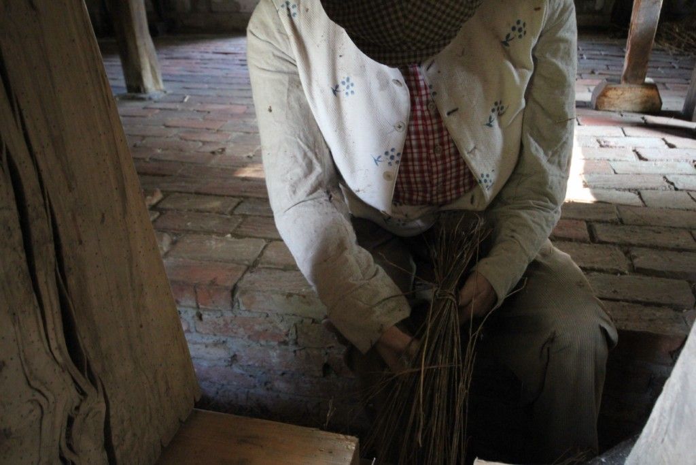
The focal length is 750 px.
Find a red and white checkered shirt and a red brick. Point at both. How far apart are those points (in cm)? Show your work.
Red and white checkered shirt: pixel (429, 152), depth ~ 135.5 cm
Red brick: pixel (247, 327), depth ~ 166.4 cm
Difference across the image ~ 51.5 cm
Depth difference = 166.4 - 135.5 = 30.9 cm
Straight-line distance = sqrt(difference across the image**2 + depth difference**2) = sqrt(51.5**2 + 30.9**2) = 60.1 cm
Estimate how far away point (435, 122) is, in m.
1.335
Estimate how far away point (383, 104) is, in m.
1.318
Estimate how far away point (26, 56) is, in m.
0.837
